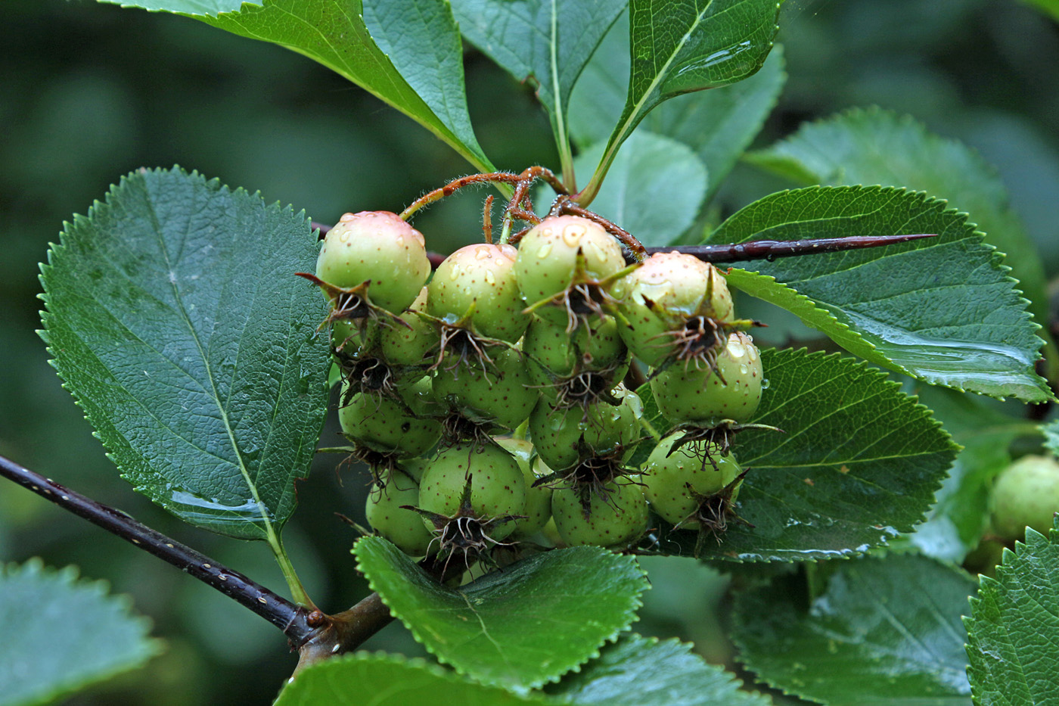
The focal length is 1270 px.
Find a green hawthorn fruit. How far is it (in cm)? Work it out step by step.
Position in the image: (669, 303)
Opposite edges: (621, 332), (720, 274)
Span in the image = √((720 - 621)² + (332 - 274)²) = 115 px
True span ≈ 1.3 cm
Distance = focal length × true span / span in the image = 1270 × 1.3 / 115 = 14.4 cm
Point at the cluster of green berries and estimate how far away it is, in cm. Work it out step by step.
Position in the image: (534, 384)
Opposite edges: (333, 349), (749, 419)
Span in the image = √((749 - 333)² + (419 - 349)²) = 422 px
True span ≈ 5.0 cm
Distance = focal length × true span / span in the image = 1270 × 5.0 / 422 = 15.0 cm
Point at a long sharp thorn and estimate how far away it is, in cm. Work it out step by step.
Position in the image: (789, 246)
Opposite edges: (649, 253), (935, 235)
Span in the image = √((935 - 649)² + (253 - 235)²) = 287 px
True span ≈ 3.7 cm
Distance = focal length × true span / span in the image = 1270 × 3.7 / 287 = 16.4 cm
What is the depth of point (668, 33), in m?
0.174
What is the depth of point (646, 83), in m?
0.178
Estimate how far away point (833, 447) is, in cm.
17.1
